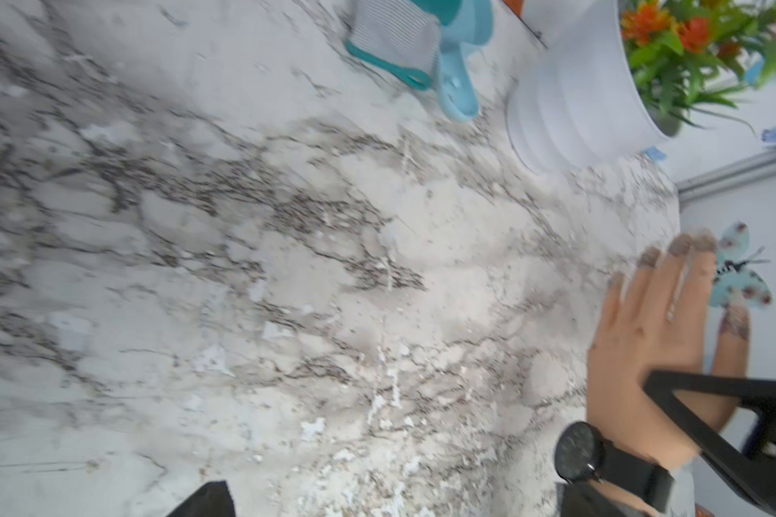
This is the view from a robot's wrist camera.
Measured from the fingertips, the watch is 18.8 centimetres away.
